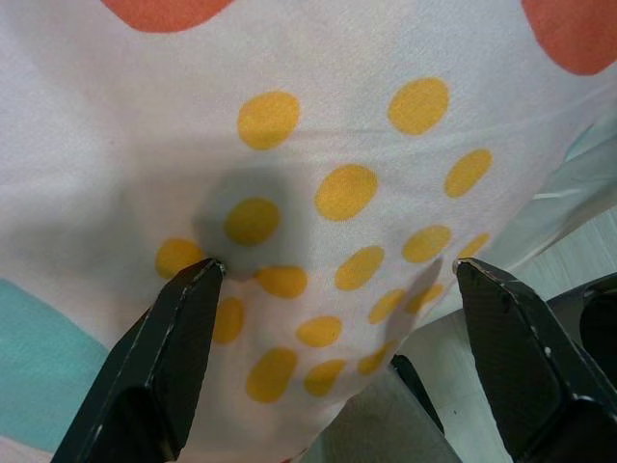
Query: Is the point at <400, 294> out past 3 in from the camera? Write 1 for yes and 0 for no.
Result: 1
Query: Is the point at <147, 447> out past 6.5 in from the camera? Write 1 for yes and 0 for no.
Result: 0
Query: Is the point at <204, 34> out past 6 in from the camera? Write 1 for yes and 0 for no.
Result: 0
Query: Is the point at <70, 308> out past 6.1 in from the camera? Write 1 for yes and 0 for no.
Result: 0
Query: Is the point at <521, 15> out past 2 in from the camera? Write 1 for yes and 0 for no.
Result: 1
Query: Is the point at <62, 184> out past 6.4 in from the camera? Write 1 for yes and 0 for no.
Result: 0
